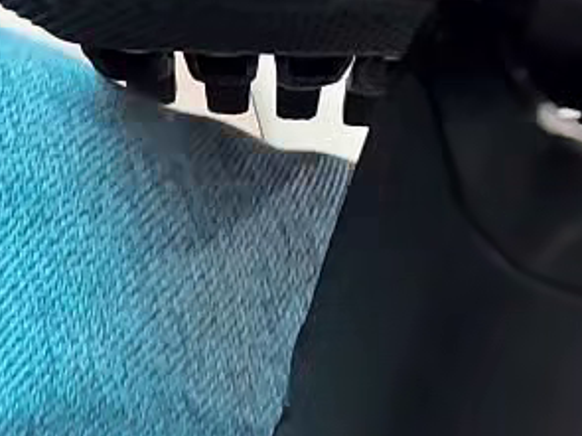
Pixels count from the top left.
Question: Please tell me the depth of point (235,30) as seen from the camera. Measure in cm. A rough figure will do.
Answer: Around 7 cm

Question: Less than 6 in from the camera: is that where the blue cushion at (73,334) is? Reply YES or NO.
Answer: YES

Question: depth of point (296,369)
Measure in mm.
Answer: Around 85 mm

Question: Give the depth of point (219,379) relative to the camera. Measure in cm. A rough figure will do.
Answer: Around 11 cm

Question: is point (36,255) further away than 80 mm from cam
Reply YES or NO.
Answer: YES

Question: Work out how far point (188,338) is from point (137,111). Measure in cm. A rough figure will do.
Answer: Around 4 cm

